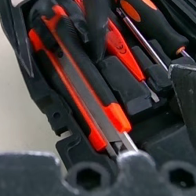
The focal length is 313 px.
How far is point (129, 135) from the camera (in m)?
0.201
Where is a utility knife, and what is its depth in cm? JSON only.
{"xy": [77, 78], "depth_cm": 22.9}
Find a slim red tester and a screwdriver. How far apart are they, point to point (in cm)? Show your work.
Slim red tester: pixel (117, 45), depth ≈ 24.5 cm
Screwdriver: pixel (152, 30), depth ≈ 25.3 cm
Gap across the image ≈ 3.3 cm
Depth gap = 25.3 − 24.5 = 0.8 cm
Distance = √(gap across the image² + depth gap²) = √(3.3² + 0.8²) = 3.4 cm
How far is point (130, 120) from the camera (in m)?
0.213
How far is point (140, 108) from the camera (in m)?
0.212
